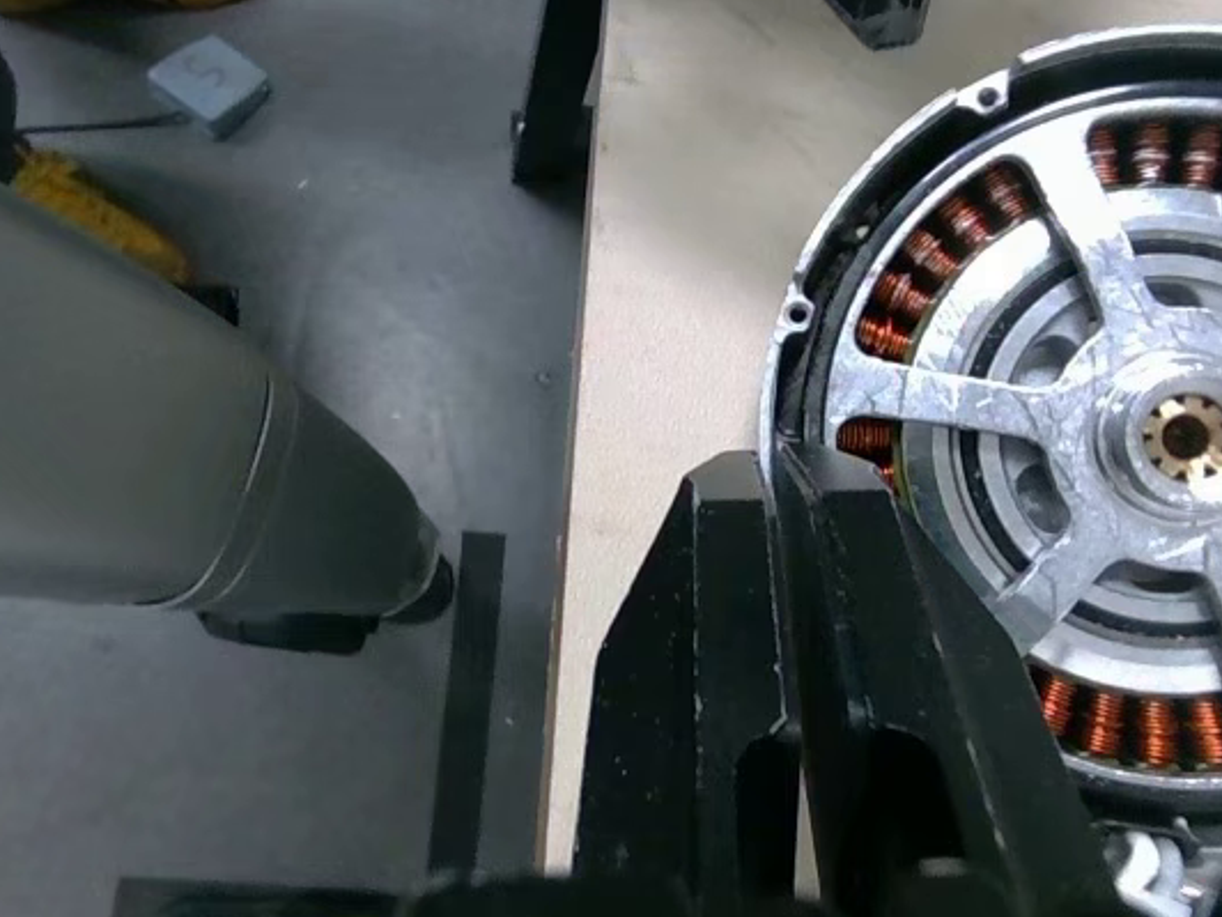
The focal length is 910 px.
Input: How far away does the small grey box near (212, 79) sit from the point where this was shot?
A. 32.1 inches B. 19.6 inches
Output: A
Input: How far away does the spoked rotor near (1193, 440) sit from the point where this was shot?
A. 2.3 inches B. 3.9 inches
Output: B
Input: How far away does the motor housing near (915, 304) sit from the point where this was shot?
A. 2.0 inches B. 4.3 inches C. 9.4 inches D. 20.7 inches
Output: B
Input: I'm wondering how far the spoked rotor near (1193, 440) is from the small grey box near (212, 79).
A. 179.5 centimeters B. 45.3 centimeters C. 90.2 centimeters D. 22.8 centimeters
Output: C
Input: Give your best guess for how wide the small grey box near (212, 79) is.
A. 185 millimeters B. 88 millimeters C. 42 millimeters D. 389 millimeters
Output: B
